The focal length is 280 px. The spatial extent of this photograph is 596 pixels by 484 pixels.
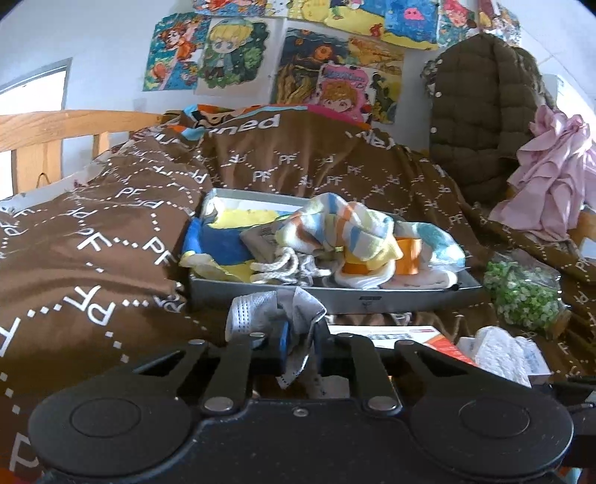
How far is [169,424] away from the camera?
0.048 metres

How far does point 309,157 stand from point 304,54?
0.672m

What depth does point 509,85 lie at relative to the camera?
54.5cm

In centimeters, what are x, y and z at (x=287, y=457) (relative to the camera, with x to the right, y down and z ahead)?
(-0.3, 3.9, 4.3)

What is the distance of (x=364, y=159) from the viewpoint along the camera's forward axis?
0.618 meters

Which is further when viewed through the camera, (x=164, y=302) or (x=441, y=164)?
(x=441, y=164)

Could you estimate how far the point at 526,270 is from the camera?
319mm

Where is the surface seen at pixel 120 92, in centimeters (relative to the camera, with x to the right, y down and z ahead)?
(-77.2, -70.2, 84.4)

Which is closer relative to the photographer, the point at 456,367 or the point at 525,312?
the point at 456,367

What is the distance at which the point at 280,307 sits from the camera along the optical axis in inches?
5.80

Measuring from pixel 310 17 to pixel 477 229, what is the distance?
3.310ft

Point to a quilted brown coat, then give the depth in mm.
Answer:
(481, 111), 652 mm

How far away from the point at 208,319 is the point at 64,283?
0.114 metres

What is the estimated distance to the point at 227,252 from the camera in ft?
1.043

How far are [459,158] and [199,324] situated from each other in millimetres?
858

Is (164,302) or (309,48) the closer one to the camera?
(164,302)

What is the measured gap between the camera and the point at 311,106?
2.322 feet

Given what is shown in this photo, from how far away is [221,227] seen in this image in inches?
14.74
